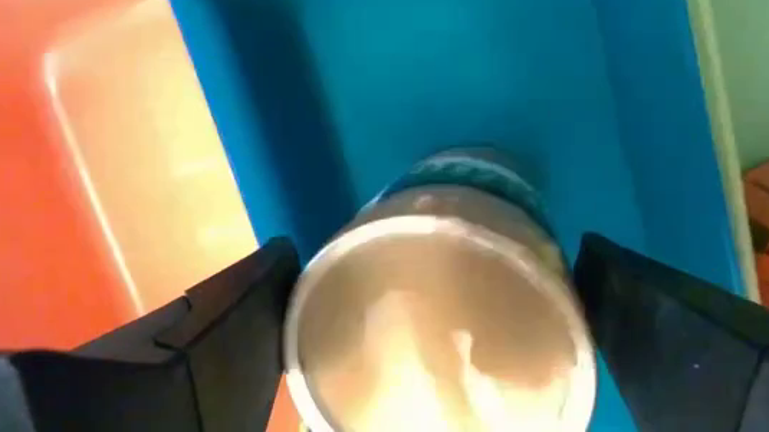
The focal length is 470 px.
**Judging by depth from the camera, is the tan-topped jar at [431, 317] closer or farther than the blue tray at [476, 45]?**
Closer.

**Seen in this image, does the gripper lie right or left of the blue tray at [476, 45]?**
Left.

**When the tan-topped jar at [431, 317] is moved to the blue tray at [476, 45], is the motion up or down in the image?**
Up.

